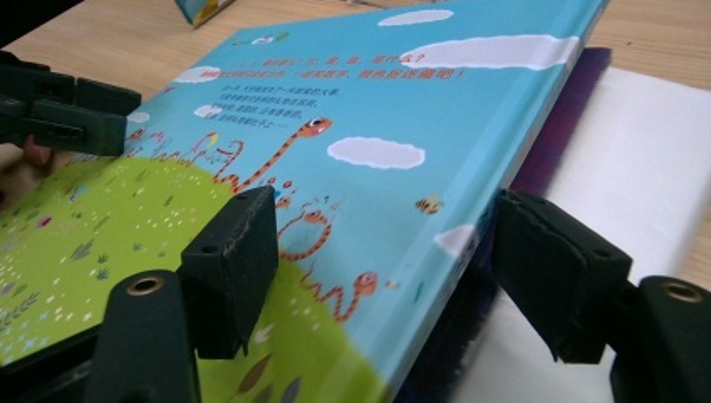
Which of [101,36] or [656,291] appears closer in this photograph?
[656,291]

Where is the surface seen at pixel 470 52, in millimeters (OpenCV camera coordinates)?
(46, -58, 143)

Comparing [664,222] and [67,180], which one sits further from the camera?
[67,180]

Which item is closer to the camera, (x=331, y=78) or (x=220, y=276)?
(x=220, y=276)

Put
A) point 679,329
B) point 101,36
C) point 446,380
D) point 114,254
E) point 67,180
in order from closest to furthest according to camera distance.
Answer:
1. point 679,329
2. point 446,380
3. point 114,254
4. point 67,180
5. point 101,36

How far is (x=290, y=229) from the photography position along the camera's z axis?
103 mm

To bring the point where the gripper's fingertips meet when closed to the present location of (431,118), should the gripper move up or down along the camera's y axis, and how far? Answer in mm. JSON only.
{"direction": "up", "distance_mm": 33}

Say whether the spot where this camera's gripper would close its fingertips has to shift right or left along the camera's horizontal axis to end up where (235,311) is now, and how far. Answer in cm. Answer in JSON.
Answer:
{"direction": "left", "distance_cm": 3.2}

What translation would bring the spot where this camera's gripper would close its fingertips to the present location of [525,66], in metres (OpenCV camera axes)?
(0.046, -0.050, 0.003)

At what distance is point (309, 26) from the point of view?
9.44 inches

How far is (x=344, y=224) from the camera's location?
0.314 feet

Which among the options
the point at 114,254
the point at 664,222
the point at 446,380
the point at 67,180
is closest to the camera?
the point at 446,380

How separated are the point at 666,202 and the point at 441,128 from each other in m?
0.089

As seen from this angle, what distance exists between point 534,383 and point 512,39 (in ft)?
0.385

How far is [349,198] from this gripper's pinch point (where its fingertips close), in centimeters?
1.7

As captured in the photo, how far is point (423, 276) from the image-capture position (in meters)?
0.078

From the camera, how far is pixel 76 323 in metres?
0.121

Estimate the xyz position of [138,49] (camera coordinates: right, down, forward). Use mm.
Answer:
(-203, -142, 339)

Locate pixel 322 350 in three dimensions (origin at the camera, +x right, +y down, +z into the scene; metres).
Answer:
(-0.007, 0.031, 0.075)

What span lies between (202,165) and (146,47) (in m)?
0.242

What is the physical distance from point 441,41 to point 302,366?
0.147m

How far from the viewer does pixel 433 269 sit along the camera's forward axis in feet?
0.258

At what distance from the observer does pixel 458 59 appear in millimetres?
143

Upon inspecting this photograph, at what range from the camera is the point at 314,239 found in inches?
3.81

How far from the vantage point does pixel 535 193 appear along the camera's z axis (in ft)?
0.359

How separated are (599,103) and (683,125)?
30 mm

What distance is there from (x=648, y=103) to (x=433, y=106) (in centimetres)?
10.2
